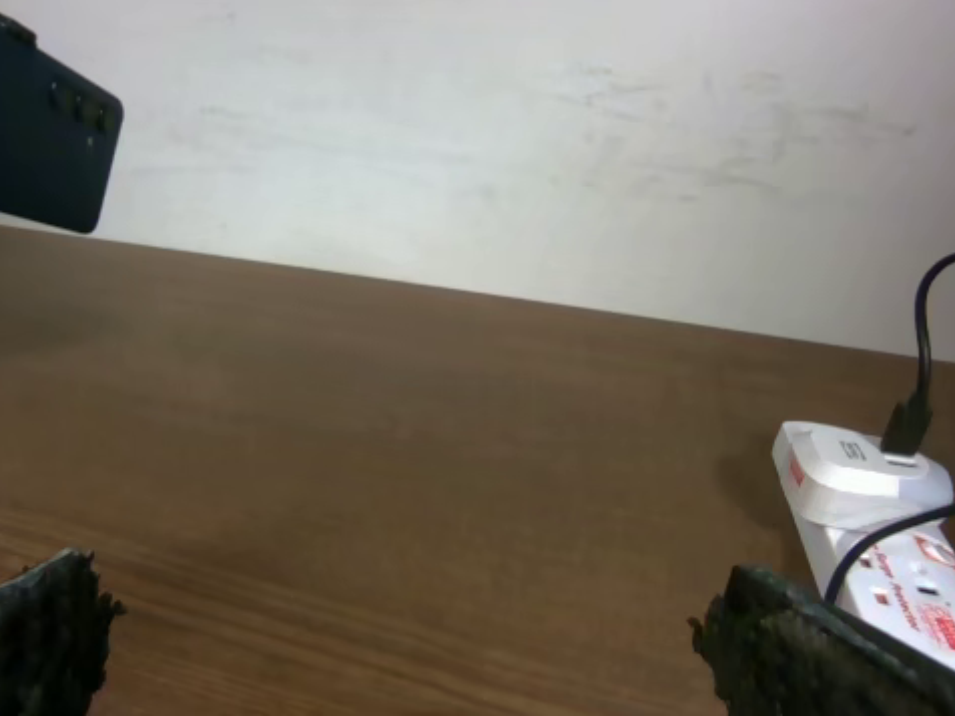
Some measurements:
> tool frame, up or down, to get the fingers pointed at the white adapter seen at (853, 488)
Down.
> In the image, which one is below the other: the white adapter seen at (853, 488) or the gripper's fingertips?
The gripper's fingertips.
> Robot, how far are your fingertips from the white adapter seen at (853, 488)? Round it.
31 cm.
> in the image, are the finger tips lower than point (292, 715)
No.
